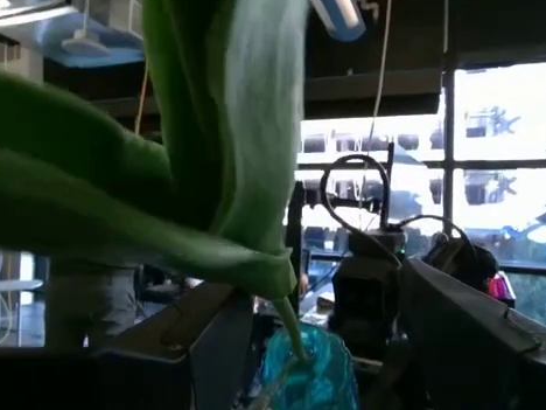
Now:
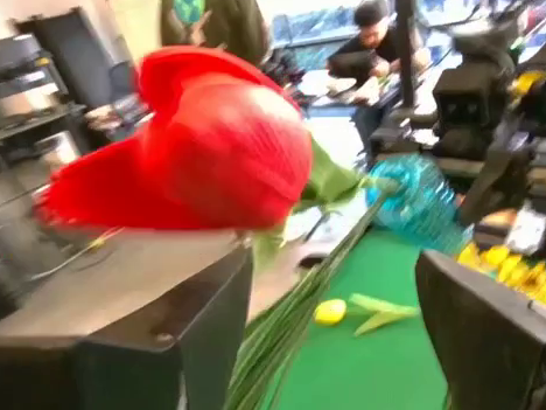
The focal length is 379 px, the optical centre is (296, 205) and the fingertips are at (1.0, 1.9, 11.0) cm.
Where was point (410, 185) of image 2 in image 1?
[318, 359]
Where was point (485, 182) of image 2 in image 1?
[389, 379]
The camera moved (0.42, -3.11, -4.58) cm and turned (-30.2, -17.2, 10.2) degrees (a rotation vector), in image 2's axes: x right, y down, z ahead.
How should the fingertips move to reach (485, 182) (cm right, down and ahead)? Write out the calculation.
Match in image 1: (389, 379)
Lens distortion: small
With the camera's turn undone = (389, 379) rotated by (30.2, 17.2, -10.2) degrees = (525, 145)
Disparity in x = 525 - 485 = 40 px
Pixels from centre = 525 - 296 = 229 px
Depth = (focal length * move right - pixels from centre * move ahead) / disparity = (379 * 0.42 - 229 * (-4.58)) / 40 = (159.18 - (-1048.82)) / 40 = 1208 / 40 = 30.2 cm
Right of the camera = (x - centre x) * depth / focal length = (485 - 296) * 30.2 / 379 = 15.1 cm
Down from the camera = (y - centre y) * depth / focal length = (182 - 205) * 30.2 / 379 = -1.8 cm
Offset = (right, down, depth) - fingertips = (15.1, -1.8, 30.2) - (1.0, 1.9, 11.0) = (14.1, -3.7, 19.2) cm
Would the fingertips close on that exact spot? no
